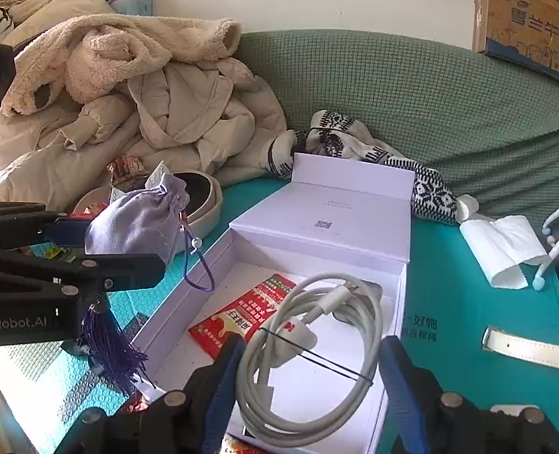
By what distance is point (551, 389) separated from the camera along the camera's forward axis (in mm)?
190

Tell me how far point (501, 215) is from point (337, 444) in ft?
1.934

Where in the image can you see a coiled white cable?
(309, 436)

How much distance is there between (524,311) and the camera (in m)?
0.292

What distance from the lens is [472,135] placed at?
1.575ft

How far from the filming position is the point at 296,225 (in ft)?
1.234

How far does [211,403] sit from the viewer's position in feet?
0.232

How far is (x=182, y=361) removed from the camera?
0.277 m

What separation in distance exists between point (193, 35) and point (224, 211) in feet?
1.439

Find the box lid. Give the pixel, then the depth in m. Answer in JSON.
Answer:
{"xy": [338, 212], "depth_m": 0.422}

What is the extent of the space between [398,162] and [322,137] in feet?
0.542

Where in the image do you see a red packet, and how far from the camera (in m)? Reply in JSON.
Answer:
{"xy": [245, 314], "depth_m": 0.316}

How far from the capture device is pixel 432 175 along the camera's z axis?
17.67 inches

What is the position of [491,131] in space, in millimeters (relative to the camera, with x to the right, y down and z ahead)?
(403, -201, 455)

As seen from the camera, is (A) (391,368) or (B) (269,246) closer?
(A) (391,368)

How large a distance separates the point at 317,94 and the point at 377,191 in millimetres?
251

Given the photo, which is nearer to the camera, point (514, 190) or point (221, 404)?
point (221, 404)

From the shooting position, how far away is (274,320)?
0.120 metres

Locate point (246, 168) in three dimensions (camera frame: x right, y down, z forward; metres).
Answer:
(-0.067, -0.120, 0.601)
